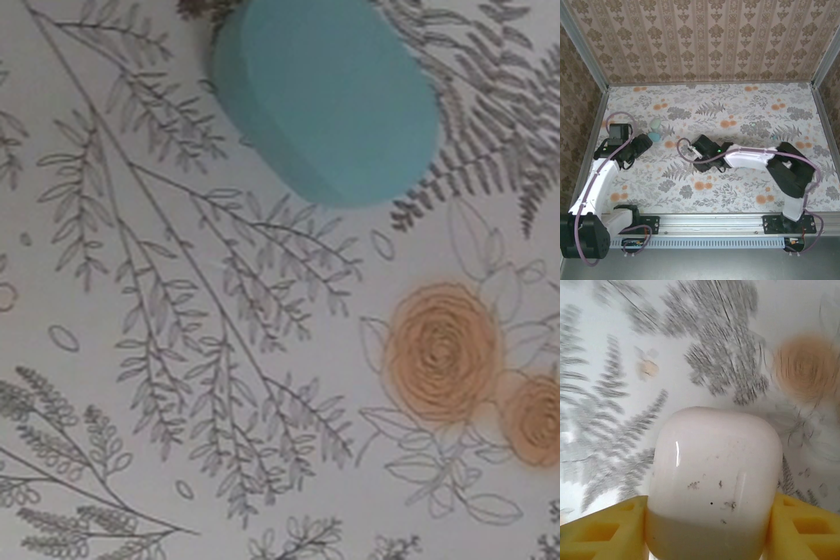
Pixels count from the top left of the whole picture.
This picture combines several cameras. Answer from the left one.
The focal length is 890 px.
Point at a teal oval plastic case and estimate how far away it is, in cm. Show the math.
Pixel: (326, 85)
Endpoints: (248, 1), (408, 188)
Apparent size = √((408 - 248)² + (188 - 1)²) = 246 px
True size ≈ 5.8 cm
Depth = focal length × true size / apparent size = 890 × 5.8 / 246 = 21.0 cm
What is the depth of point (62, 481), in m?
0.206
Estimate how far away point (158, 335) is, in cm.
21.6
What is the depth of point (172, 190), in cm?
21.6
